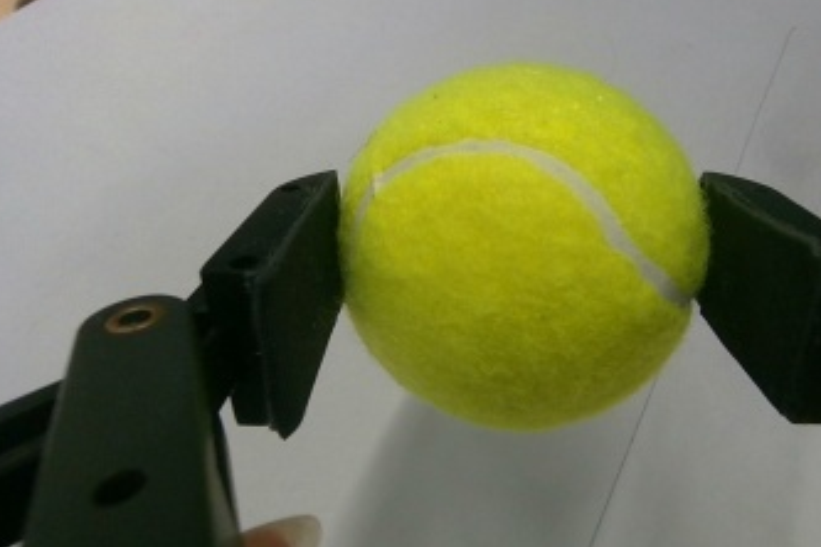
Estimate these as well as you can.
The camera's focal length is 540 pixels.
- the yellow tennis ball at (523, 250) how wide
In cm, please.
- Approx. 6.8 cm
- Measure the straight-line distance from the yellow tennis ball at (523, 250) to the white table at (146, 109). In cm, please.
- Approx. 19.8 cm
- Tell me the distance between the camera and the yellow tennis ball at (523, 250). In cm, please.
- Approx. 8.6 cm
